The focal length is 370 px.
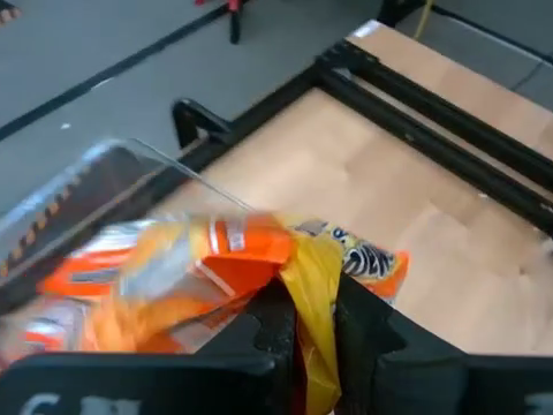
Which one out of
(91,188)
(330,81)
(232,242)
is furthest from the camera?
(330,81)

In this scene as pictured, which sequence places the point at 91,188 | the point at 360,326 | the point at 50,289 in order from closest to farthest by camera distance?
the point at 360,326 → the point at 50,289 → the point at 91,188

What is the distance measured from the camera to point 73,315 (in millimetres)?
240

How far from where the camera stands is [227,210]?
372 mm

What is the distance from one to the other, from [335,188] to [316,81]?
157 millimetres

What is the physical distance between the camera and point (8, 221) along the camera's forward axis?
0.793ft

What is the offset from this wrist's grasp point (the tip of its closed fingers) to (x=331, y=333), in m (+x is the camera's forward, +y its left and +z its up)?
(-0.031, -0.004, -0.006)

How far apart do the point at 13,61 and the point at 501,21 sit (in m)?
2.580

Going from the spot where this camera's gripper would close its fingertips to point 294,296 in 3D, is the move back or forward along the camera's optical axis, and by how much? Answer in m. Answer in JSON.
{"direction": "back", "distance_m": 0.029}

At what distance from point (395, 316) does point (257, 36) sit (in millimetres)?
2065

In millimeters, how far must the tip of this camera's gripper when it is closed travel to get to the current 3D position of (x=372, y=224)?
277

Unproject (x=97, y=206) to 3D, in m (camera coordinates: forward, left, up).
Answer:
(0.300, 0.146, 0.000)

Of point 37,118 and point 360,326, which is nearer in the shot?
point 360,326

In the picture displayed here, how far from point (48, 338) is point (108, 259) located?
0.216 ft

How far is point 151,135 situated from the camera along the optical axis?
1.523 metres

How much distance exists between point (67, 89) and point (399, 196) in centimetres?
172.9

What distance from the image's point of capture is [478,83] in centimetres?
49.7

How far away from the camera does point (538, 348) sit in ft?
1.034

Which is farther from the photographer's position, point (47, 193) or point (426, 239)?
point (426, 239)

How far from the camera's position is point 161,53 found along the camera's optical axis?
1814 mm

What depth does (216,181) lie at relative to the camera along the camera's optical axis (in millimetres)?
391

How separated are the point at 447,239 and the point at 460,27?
2.168 m

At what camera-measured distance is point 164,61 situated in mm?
1783

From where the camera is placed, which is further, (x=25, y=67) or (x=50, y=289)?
(x=25, y=67)

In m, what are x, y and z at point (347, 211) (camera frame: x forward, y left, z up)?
(0.380, -0.071, -0.004)

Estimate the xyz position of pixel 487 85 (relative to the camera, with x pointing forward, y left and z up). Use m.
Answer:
(0.495, -0.279, 0.160)

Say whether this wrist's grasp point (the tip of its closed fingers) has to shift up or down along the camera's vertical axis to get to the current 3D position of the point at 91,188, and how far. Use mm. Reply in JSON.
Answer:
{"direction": "up", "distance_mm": 35}
